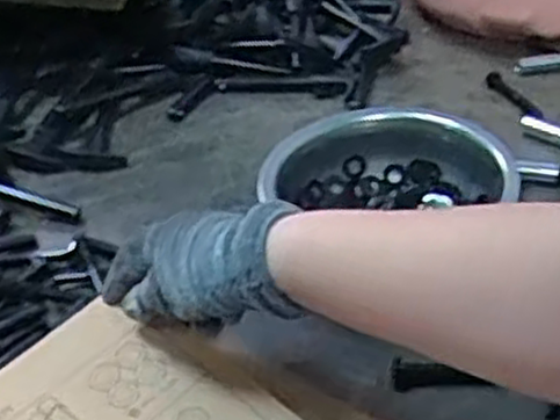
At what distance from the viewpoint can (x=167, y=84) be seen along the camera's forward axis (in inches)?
33.72

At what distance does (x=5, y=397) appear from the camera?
1.632ft

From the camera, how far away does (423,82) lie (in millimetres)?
876

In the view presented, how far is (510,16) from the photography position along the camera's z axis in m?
0.925

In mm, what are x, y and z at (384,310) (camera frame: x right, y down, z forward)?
(49, 47, 414)

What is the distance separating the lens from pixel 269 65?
0.869m

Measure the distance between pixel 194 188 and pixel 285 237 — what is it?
1.084ft

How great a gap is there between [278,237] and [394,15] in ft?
1.920

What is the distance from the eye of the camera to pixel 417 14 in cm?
97.6

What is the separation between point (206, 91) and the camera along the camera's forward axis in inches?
33.56

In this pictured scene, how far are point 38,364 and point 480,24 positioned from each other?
2.032 feet

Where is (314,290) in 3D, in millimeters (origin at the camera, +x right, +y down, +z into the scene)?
(17, 39, 428)

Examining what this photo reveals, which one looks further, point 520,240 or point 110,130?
point 110,130

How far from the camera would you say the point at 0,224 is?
692 mm

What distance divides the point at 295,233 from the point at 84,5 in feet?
1.547

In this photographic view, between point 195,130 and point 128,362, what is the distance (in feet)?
1.117

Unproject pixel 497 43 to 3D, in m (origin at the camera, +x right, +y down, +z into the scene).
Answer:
(0.238, -0.182, 0.954)

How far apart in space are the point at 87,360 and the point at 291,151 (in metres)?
0.219

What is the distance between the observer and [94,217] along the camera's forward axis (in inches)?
27.29
